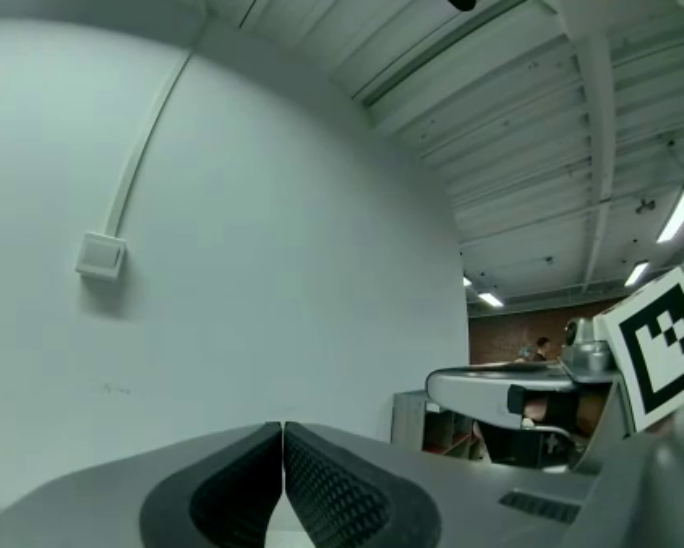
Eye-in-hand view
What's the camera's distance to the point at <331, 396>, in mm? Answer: around 702 millimetres
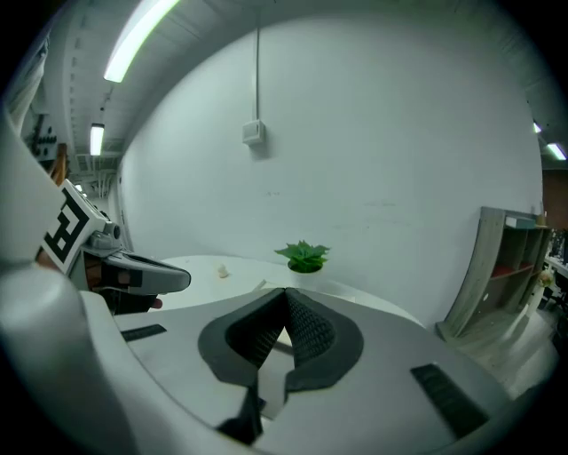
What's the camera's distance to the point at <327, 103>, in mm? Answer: around 394 millimetres
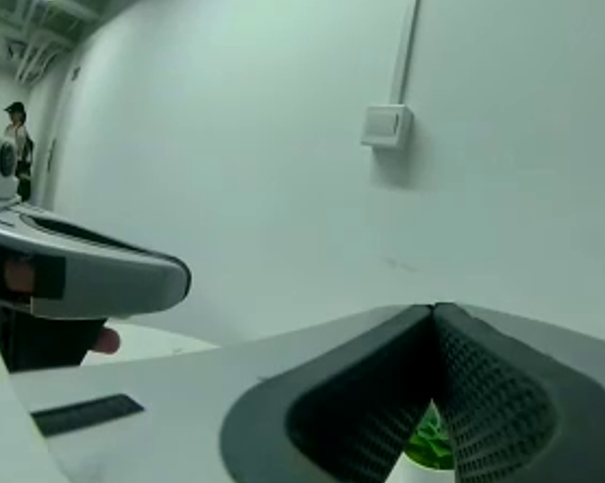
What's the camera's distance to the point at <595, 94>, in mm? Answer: around 351 millimetres
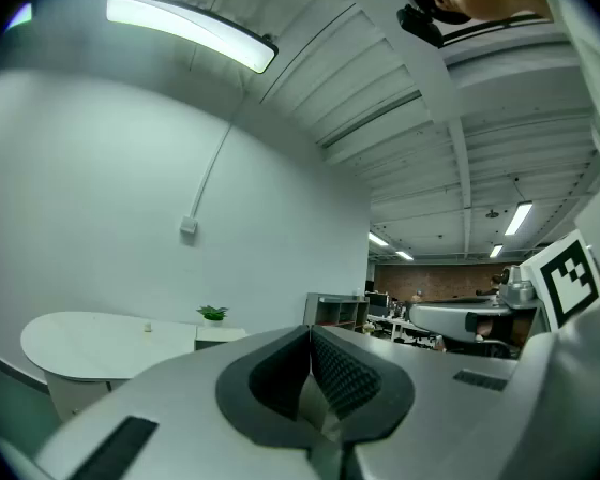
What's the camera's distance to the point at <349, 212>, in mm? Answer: around 1832 millimetres
